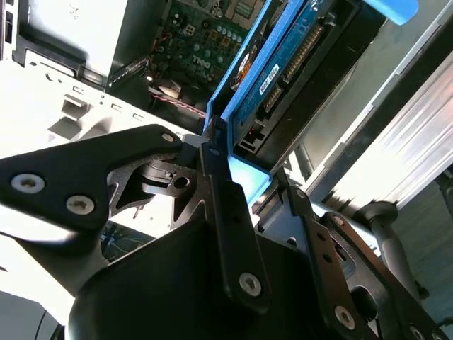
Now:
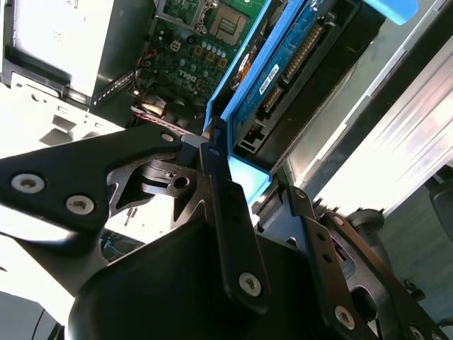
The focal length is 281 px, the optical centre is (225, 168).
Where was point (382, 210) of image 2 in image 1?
[396, 202]
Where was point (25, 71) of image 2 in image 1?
[39, 48]
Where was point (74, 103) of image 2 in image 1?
[90, 83]
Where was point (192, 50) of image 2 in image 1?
[206, 35]
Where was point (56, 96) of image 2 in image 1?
[72, 75]
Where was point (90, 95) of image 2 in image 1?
[106, 75]
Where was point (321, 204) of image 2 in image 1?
[334, 196]
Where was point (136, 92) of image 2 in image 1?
[149, 78]
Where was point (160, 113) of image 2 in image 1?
[176, 97]
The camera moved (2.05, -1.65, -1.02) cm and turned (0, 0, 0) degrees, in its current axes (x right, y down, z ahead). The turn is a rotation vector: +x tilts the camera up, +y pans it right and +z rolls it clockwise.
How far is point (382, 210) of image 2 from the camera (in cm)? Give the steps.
Same point in image 1: (396, 202)
Lens distortion: small
Corrected for the turn = (396, 202) rotated by (0, 0, 0) degrees = (396, 202)
Shift in x = 396 - 382 = 14 px
Pixels from centre = 396 - 225 = 171 px
Depth = (focal length * move right - pixels from centre * move ahead) / shift = (281 * 2.05 - 171 * (-1.02)) / 14 = (576.05 - (-174.42)) / 14 = 750.47 / 14 = 53.6 cm
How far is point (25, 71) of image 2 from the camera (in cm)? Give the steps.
Same point in image 1: (39, 48)
Lens distortion: small
Corrected for the turn = (39, 48) rotated by (0, 0, 0) degrees = (39, 48)
Shift in y = 48 - 71 = -23 px
Pixels from centre = 48 - 168 = -120 px
Depth = (focal length * move down - pixels from centre * move ahead) / shift = (281 * (-1.65) - (-120) * (-1.02)) / (-23) = (-463.65 - 122.4) / (-23) = -586.05 / (-23) = 25.5 cm
